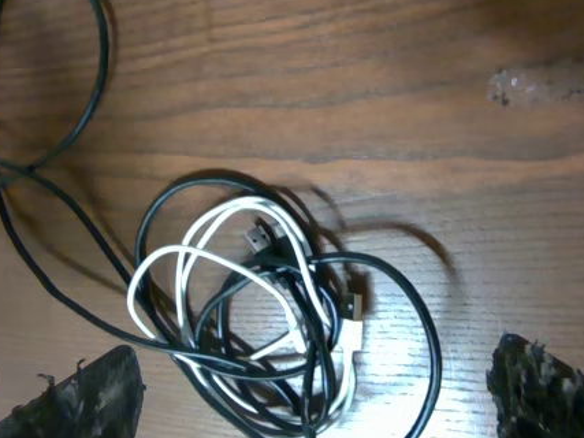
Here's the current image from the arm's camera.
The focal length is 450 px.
Relative to the camera, the surface at (51, 356) sits at a depth of 11.8 inches.
In camera coordinates, the surface at (270, 241) has a depth of 8.9 inches.
The depth of the surface at (127, 195) is 10.0 inches.
